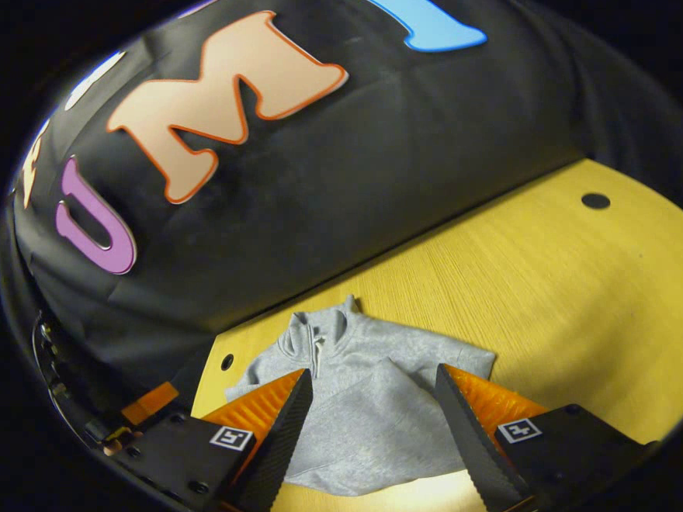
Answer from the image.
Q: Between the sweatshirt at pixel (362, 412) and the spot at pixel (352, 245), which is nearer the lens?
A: sweatshirt at pixel (362, 412)
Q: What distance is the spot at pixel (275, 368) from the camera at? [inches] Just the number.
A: 15.9
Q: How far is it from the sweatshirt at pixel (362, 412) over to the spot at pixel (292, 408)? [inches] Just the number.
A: 6.8
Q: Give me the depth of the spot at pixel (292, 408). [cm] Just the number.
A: 9.4
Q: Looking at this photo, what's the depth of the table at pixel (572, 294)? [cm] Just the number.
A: 20.3
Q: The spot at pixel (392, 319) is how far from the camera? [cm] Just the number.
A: 36.9
